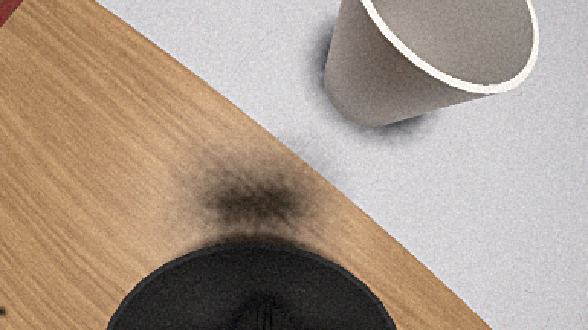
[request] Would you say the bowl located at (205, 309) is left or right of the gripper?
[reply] Left
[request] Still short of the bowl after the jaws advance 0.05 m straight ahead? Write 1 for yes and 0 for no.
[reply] 0
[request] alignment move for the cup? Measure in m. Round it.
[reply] 0.09 m right, then 0.15 m up
